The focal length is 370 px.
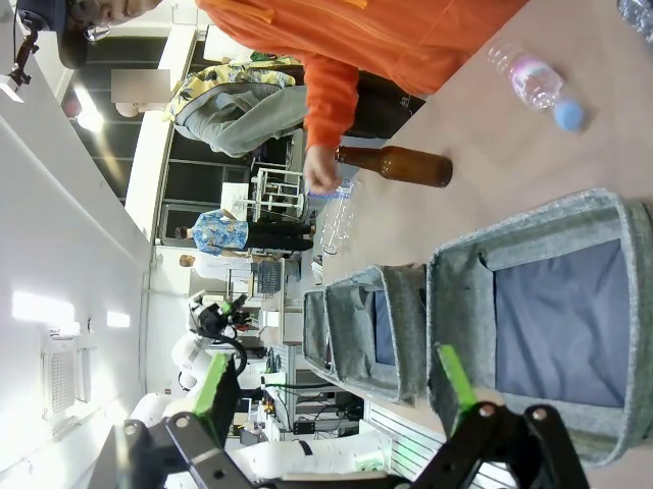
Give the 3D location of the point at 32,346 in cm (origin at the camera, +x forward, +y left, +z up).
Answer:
(195.0, 210.7, -68.5)

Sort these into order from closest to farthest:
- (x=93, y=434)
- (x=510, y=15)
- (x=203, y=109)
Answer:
(x=510, y=15), (x=203, y=109), (x=93, y=434)

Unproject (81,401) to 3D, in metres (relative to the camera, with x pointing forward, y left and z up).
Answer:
(2.654, 2.277, -1.398)

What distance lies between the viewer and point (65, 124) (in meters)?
2.239

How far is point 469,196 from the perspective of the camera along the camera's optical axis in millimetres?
519

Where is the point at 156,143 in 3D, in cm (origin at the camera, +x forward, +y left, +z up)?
(556.8, 288.0, 182.8)

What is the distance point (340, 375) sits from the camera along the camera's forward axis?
0.764 meters

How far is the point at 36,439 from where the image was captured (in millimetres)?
1777

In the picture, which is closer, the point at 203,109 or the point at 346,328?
the point at 346,328

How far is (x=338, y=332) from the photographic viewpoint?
0.796 meters

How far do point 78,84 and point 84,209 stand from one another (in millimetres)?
4475

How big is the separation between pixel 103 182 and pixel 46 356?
1.912 m

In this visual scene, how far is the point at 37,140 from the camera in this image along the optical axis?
72.26 inches

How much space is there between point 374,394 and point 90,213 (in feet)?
11.307

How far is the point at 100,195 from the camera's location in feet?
10.672

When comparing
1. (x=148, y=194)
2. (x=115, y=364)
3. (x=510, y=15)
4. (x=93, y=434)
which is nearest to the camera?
(x=510, y=15)

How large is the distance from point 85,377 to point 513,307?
11.781 feet

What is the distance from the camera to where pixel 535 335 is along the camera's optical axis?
0.372 meters

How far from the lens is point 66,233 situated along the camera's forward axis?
2.573 meters

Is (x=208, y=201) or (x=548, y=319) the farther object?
(x=208, y=201)

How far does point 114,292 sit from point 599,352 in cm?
459.8

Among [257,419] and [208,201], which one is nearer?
[257,419]

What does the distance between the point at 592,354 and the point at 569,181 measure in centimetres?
18.7
